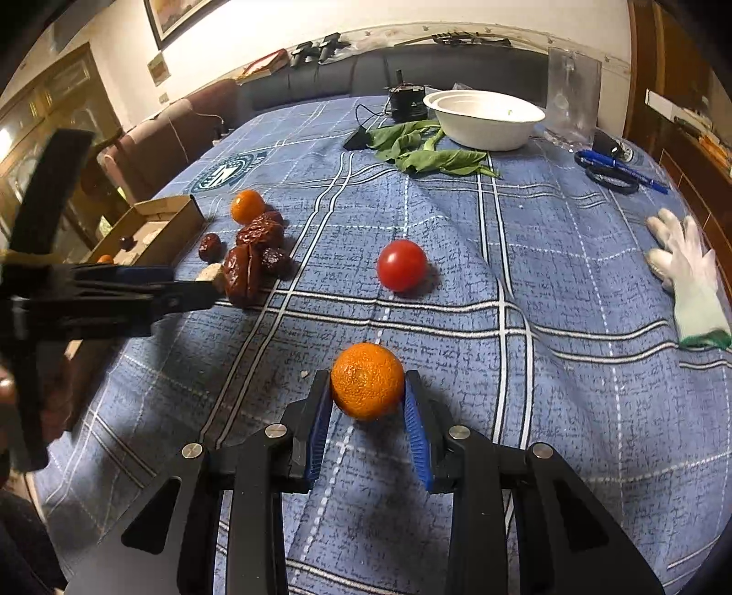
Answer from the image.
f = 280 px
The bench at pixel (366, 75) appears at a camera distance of 91.0 centimeters.
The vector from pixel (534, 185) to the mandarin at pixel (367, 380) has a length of 23.6 centimeters.
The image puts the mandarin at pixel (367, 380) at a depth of 10.5 centimeters.
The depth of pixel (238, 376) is 15.5 centimeters.
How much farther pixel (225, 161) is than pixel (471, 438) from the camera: 33.0 centimeters.
